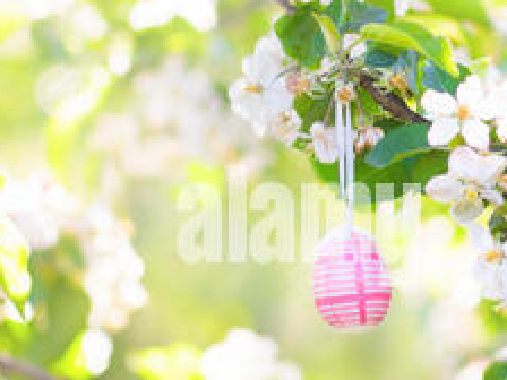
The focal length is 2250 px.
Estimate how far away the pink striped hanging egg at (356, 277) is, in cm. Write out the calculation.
Edges: (351, 227), (351, 328)
Actual size ~ 4.8 cm
Size in the image = 328 - 227 = 101 px
Distance = focal length * actual size / size in the image = 2250 * 4.8 / 101 = 106.9 cm
